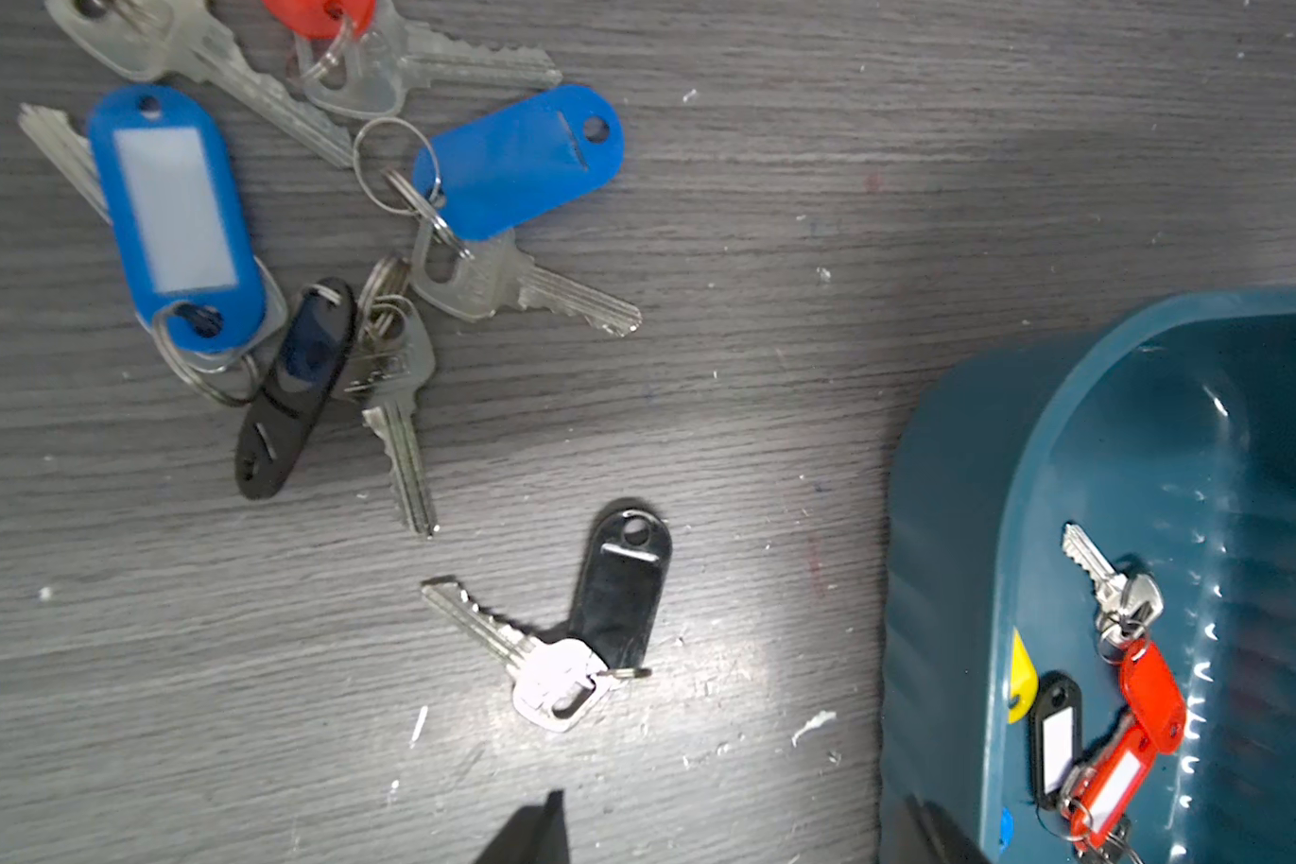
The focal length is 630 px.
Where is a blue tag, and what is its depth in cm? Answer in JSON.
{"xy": [540, 153], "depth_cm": 14.5}
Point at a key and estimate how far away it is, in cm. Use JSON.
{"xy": [181, 43], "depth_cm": 12.4}
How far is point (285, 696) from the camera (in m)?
0.153
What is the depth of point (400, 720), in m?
0.162
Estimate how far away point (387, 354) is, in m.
0.144
